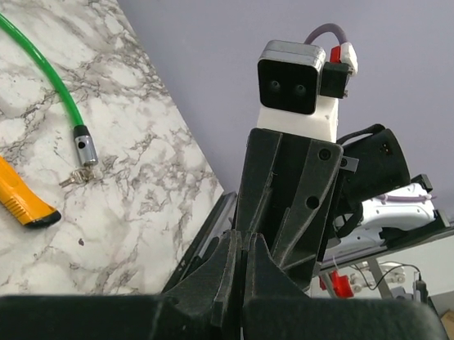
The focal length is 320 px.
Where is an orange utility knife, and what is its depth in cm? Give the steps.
Pixel: (14, 194)
Endpoints: (6, 207), (26, 186)
Apparent size = √((26 − 6)² + (207 − 186)²) = 29 px
Real size ≈ 2.8 cm
Depth = focal length × real size ÷ apparent size = 320 × 2.8 ÷ 29 = 30.9 cm
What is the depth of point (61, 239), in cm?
37.8
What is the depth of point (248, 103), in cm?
77.1
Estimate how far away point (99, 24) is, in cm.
60.1
